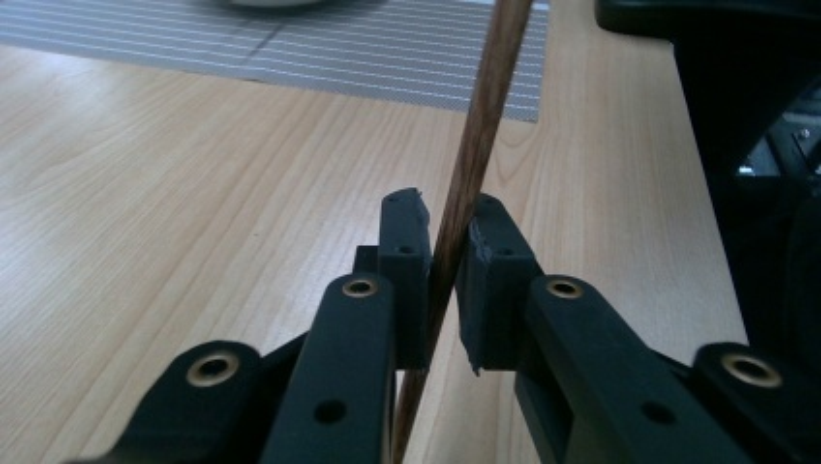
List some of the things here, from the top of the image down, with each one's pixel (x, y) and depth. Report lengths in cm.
1. gray striped placemat: [426, 53]; 28.7 cm
2. black plastic object: [403, 254]; 8.5 cm
3. black plastic object: [498, 265]; 8.2 cm
4. black plastic object: [337, 403]; 5.3 cm

